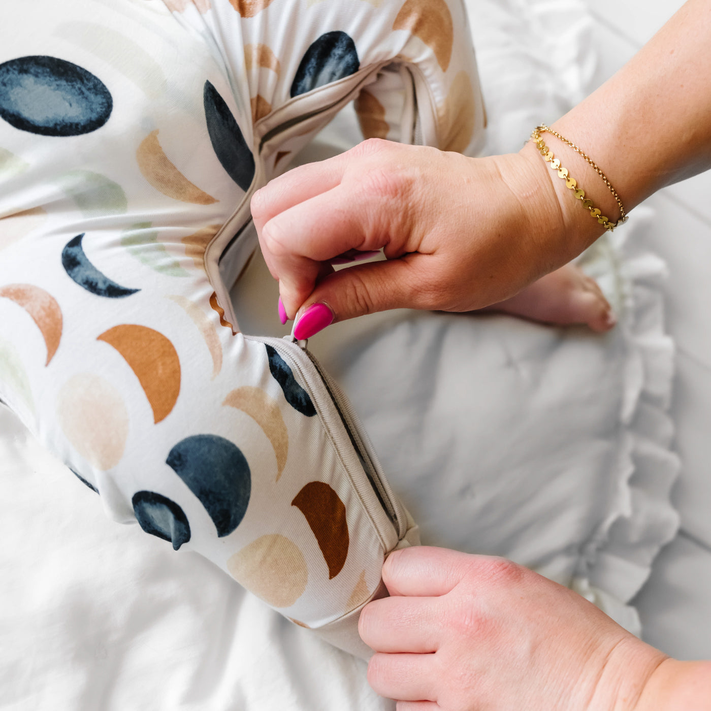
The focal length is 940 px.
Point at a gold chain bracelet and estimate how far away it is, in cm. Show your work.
Position in the image: (572, 181)
Opposite edges: (535, 128), (618, 223)
Apparent size = √((618 − 535)² + (223 − 128)²) = 126 px
Real size ≈ 5.3 cm
Depth = focal length × real size ÷ apparent size = 940 × 5.3 ÷ 126 = 39.5 cm
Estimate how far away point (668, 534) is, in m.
0.521
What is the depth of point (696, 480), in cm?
54.3
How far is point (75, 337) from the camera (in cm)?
37.2
